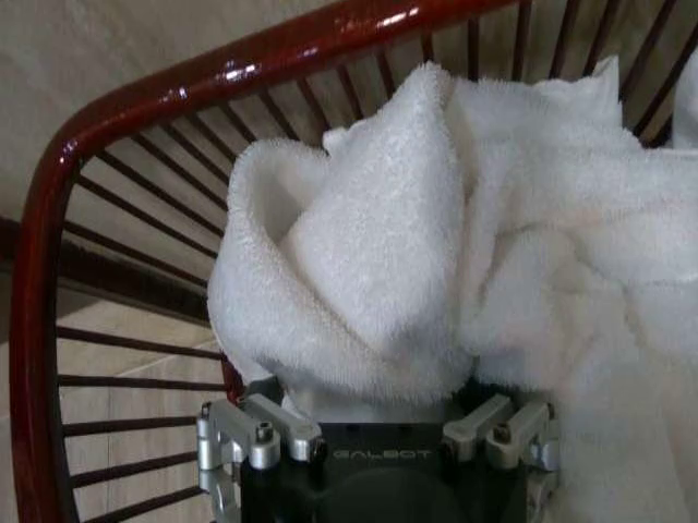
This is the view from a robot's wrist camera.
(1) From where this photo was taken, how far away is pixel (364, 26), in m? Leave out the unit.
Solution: 0.150
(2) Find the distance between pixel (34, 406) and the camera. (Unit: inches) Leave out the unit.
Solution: 6.5
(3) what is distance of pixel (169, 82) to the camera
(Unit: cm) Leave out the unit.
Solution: 17.3
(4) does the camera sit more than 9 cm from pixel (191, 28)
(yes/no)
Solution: Yes.
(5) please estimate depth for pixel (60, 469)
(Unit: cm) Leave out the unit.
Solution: 16.1
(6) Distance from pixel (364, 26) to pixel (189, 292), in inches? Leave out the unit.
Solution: 12.6
